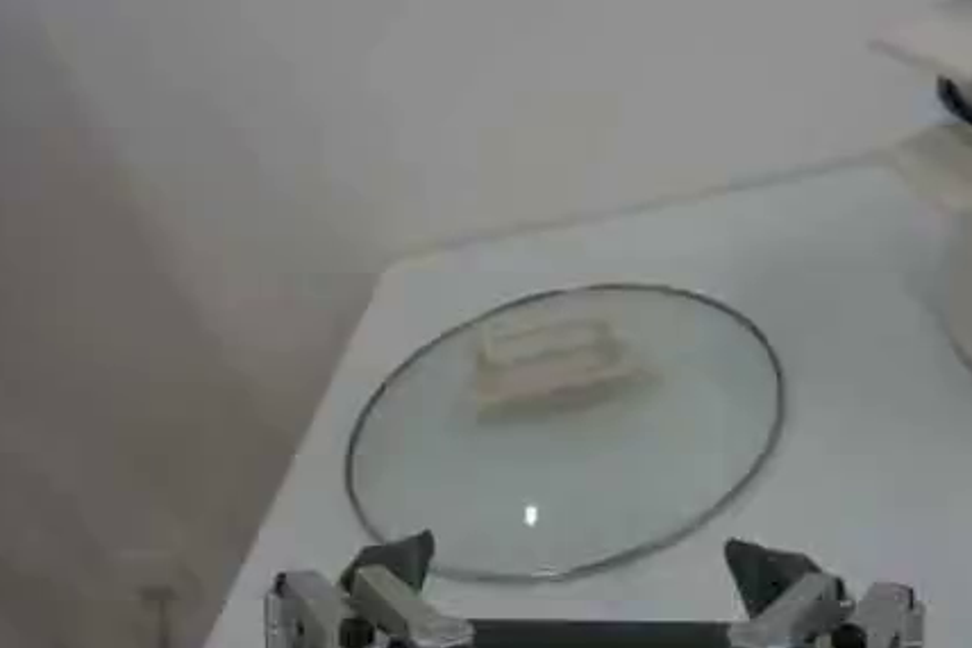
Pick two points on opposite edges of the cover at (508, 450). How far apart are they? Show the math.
True size: about 27.7 cm
Edge pixels: (352, 503), (774, 362)
Size in pixels = sqrt((774 - 352)^2 + (503 - 362)^2) = 445 px
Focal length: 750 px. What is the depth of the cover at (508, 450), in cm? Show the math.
Depth = focal length * true size / size in pixels = 750 * 27.7 / 445 = 46.7 cm
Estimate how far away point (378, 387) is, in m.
0.568
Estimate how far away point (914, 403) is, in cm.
41.4
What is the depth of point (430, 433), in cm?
50.0
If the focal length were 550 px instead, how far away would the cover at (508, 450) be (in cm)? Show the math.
Depth = focal length * true size / size in pixels = 550 * 27.7 / 445 = 34.2 cm
